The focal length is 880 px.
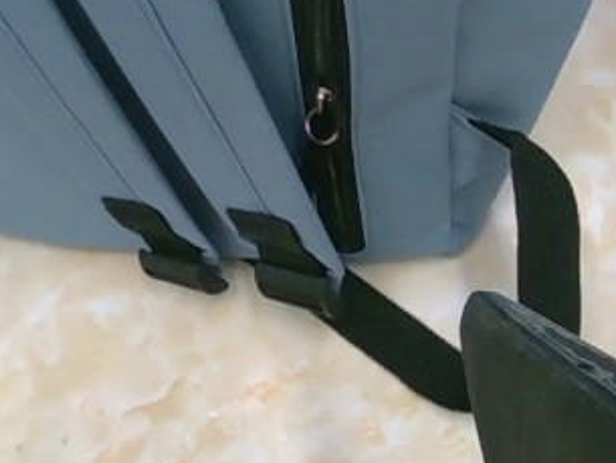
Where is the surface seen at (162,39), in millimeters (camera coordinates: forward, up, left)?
(230, 52, 39)

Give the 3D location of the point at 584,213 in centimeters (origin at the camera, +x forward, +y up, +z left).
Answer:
(37.2, 0.8, -11.3)

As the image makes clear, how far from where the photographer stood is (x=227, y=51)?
231 millimetres

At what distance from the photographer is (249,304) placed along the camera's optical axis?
37.0 cm

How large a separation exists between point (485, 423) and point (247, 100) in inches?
5.20

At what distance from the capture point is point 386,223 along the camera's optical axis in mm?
342

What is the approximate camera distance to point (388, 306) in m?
0.36

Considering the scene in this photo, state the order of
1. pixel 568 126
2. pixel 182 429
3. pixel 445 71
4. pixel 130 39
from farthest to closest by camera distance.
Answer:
pixel 568 126 → pixel 182 429 → pixel 445 71 → pixel 130 39

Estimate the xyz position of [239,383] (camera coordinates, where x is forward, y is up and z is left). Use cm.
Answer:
(35.0, -6.0, 2.8)

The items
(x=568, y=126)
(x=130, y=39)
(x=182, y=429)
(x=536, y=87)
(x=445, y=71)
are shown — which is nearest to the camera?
(x=130, y=39)

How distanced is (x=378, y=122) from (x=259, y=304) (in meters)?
0.12

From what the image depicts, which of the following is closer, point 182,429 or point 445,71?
point 445,71

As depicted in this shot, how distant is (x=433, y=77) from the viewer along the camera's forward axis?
0.896 feet

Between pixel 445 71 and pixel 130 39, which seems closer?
pixel 130 39

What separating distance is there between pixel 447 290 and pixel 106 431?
0.486 feet

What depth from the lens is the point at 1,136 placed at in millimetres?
315

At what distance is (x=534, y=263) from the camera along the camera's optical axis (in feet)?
0.97

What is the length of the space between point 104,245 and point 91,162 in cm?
8.3

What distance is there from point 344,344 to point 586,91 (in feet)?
0.55

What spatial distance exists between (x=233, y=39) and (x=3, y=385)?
210 millimetres

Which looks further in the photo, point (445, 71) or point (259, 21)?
point (445, 71)

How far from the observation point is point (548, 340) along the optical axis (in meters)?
0.12

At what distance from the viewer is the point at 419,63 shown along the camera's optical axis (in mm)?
264
